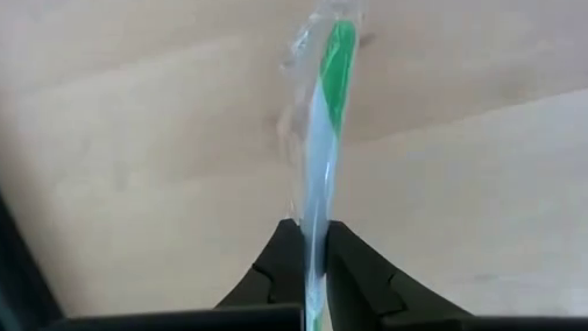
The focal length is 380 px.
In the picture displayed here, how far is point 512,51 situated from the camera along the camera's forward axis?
4.58 inches

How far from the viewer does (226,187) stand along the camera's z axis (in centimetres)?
13.8

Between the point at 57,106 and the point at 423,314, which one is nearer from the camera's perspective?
the point at 423,314

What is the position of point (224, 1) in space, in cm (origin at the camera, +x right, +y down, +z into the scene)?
(-2.2, -5.0, 11.5)

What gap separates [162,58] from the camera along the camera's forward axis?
122 mm

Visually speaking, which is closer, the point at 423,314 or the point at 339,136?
the point at 423,314

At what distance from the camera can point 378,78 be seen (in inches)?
4.78

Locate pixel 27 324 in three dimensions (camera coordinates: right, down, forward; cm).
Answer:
(-10.8, 6.4, 14.6)

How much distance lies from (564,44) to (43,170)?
0.18 meters

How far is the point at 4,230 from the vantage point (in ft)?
0.45

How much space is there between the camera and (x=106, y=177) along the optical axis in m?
0.14

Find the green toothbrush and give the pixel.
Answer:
(323, 131)

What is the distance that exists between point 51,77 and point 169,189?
5.6 cm

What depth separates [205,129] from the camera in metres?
0.13

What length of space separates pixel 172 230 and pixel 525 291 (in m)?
0.14

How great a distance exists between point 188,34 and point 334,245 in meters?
0.08

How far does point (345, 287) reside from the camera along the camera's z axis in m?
0.08

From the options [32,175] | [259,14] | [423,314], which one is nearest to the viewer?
[423,314]
